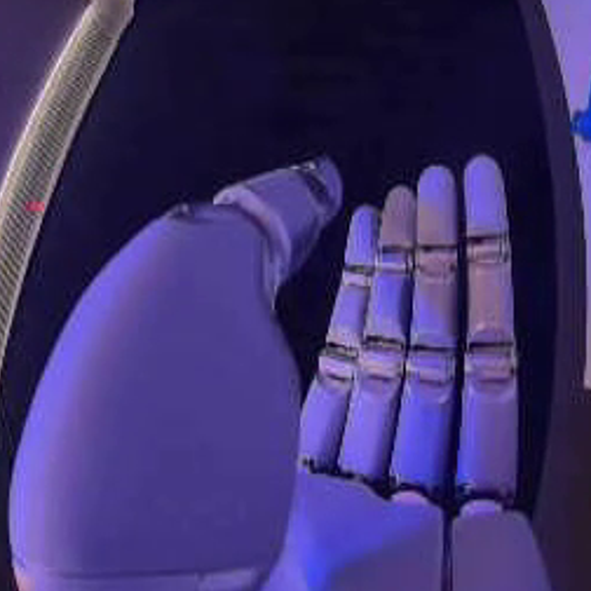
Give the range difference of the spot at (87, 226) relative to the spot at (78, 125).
Approx. -6.9 in.
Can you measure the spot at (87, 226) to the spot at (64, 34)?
Approx. 34.0 in.
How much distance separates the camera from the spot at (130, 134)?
Approx. 39.5 in.
